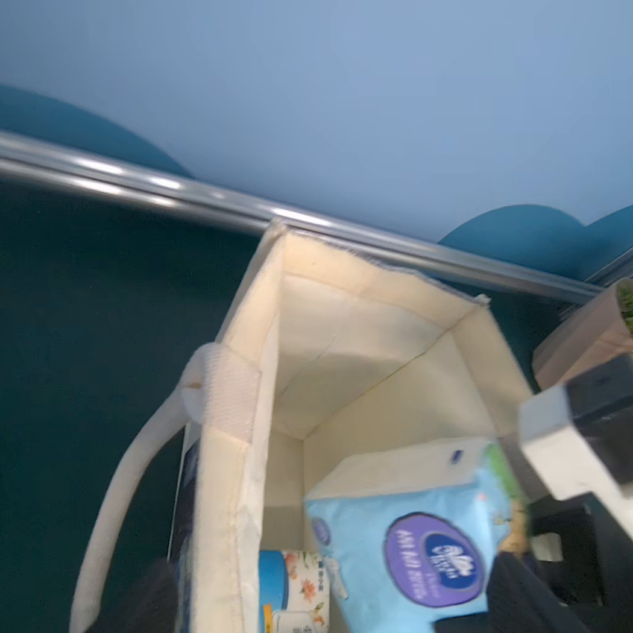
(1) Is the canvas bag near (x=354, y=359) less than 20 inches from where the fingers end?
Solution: yes
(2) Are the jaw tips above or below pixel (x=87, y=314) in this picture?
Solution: below
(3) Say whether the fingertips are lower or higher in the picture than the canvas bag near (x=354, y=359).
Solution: lower
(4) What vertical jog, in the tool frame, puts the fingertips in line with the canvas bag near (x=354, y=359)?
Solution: down by 3.1 inches
